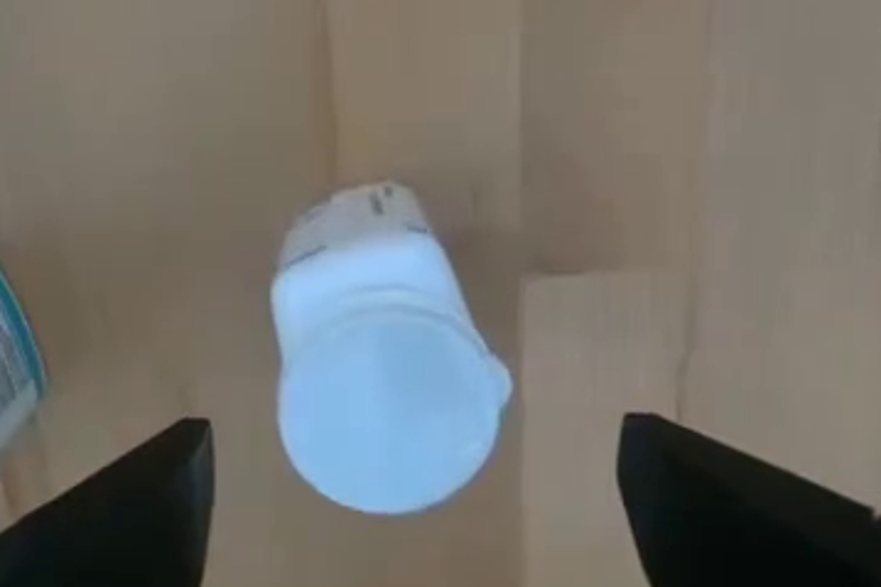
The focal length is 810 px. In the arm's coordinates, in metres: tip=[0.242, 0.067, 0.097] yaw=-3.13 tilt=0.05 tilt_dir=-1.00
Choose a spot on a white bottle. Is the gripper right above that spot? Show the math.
White bottle: at (386, 377)
Spot straight below the gripper: (412, 385)
Error right in the image ≈ -0.005 m
Error up in the image ≈ 0.002 m
Image right, in the arm's axes = (cos(yaw), sin(yaw)) = (cos(-3.13), sin(-3.13)) = (-1.000, -0.012)
Image up, in the arm's axes = (-sin(yaw), cos(yaw)) = (0.012, -1.000)
Move = error right × image right + error up × image up = -0.005 × (-1.000, -0.012) + 0.002 × (0.012, -1.000) = (0.005, -0.002) m
Target = tip + move = (0.242, 0.067) + (0.005, -0.002) = (0.247, 0.065) m
Distance to move = √(0.005² + (-0.002)²) = 0.005 m
Lined up (within 0.02 m)? 0.005 < 0.02, so yes
